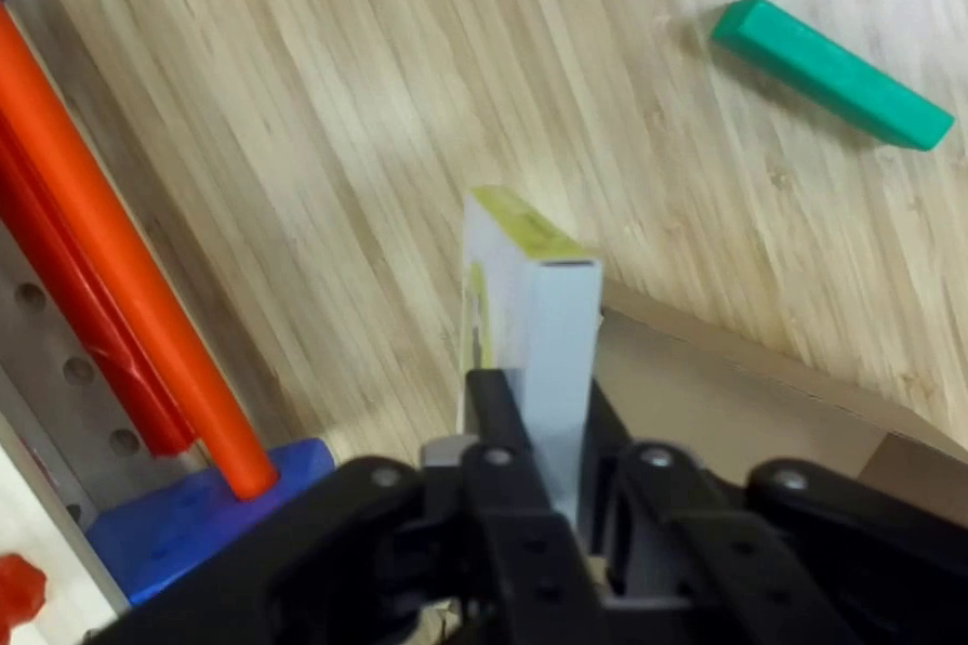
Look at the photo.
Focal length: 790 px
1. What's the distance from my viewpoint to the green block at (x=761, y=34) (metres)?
0.291 m.
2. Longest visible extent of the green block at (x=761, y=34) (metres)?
0.094 m.
